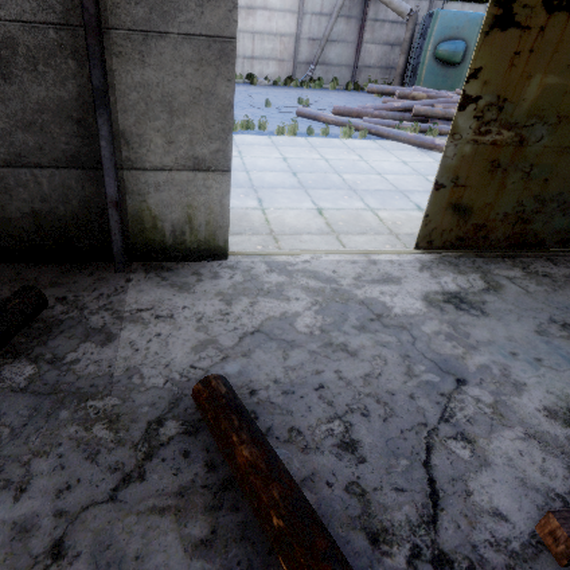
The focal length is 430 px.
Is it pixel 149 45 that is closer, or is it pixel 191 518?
pixel 191 518

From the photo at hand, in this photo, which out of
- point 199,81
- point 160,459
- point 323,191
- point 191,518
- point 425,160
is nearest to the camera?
point 191,518

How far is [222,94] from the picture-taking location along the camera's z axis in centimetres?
451

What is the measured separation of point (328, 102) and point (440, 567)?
646 inches

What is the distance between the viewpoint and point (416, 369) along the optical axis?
13.9 ft

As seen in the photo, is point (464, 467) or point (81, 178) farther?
point (81, 178)

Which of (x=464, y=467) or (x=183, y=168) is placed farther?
(x=183, y=168)

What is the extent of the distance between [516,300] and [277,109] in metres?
11.7

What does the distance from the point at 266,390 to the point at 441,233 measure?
3.90 meters

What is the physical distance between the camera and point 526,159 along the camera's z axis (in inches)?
235

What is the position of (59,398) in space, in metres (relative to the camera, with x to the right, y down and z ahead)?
(-1.85, 0.94, 3.40)

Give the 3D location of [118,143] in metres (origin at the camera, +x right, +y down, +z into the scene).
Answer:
(-1.79, -1.51, 4.54)

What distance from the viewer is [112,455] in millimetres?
3039

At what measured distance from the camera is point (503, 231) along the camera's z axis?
6.57m

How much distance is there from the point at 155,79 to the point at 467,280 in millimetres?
4489

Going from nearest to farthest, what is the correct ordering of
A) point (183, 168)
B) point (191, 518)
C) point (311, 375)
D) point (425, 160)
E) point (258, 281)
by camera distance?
1. point (191, 518)
2. point (311, 375)
3. point (183, 168)
4. point (258, 281)
5. point (425, 160)

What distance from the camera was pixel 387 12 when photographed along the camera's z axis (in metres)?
19.6

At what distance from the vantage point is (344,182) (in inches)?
358

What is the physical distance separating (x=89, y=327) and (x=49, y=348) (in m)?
0.43

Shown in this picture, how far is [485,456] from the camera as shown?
3.45m

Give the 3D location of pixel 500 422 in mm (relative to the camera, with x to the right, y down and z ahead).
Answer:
(1833, 1183, 3774)

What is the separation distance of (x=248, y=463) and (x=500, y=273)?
480 centimetres

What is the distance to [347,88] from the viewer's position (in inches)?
780
